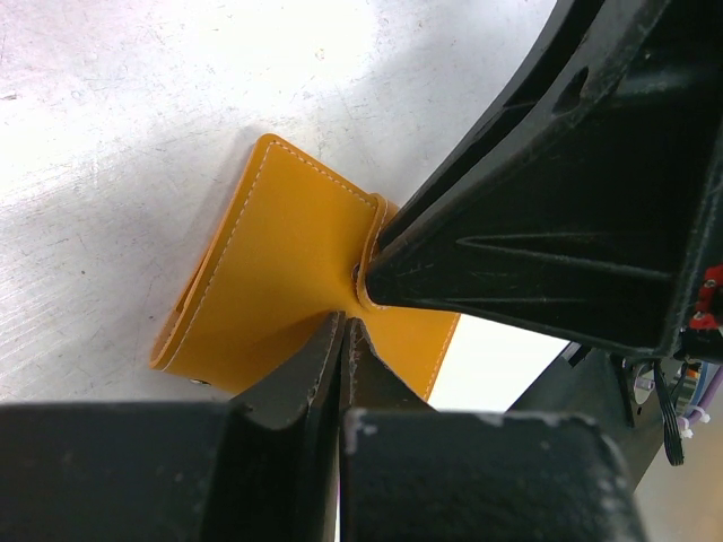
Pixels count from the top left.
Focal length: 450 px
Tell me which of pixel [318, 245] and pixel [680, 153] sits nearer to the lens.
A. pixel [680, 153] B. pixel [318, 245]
A. pixel [680, 153]
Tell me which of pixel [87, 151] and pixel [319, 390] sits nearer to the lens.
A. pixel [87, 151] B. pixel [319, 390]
B. pixel [319, 390]
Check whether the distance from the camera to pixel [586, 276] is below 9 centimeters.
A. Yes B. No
B. No
